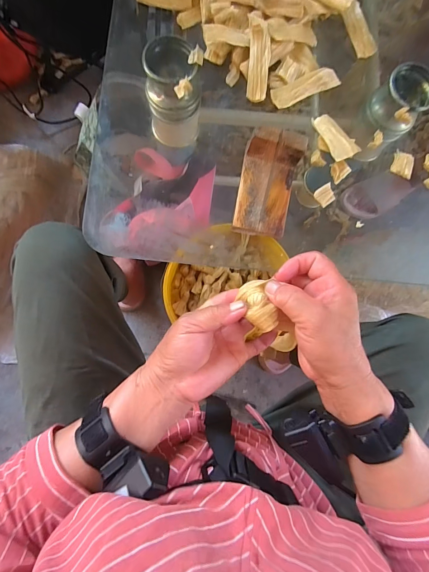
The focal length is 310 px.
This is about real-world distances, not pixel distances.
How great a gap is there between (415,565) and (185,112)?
0.567 metres

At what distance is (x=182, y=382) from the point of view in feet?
0.896

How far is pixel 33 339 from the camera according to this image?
340 mm

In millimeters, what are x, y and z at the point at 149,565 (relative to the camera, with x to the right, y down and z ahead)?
(-37, 158, 175)

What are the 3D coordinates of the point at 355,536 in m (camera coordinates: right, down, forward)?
(0.109, 0.193, 0.239)

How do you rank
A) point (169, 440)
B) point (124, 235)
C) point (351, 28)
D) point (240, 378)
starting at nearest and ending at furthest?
1. point (169, 440)
2. point (124, 235)
3. point (351, 28)
4. point (240, 378)

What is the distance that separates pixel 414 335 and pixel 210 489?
0.309m

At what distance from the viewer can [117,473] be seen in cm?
25.3

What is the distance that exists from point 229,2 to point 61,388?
1.678 ft

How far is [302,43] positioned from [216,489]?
0.516 meters

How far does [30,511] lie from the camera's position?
24.7cm

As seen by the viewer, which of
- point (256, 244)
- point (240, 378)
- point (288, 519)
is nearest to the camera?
point (288, 519)

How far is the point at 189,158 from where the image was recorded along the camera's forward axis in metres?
0.581

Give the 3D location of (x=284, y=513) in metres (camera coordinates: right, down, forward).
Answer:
(0.056, 0.181, 0.246)

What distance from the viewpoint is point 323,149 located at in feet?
1.289

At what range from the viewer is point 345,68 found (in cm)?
85.8

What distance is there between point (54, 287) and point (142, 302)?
47.2 centimetres

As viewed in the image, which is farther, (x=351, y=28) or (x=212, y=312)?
(x=351, y=28)

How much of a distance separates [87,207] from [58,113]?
2.216 feet

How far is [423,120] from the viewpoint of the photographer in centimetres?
89.3

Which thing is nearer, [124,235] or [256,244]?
[124,235]

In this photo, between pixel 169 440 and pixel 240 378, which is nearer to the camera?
pixel 169 440

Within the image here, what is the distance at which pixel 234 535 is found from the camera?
0.228 metres
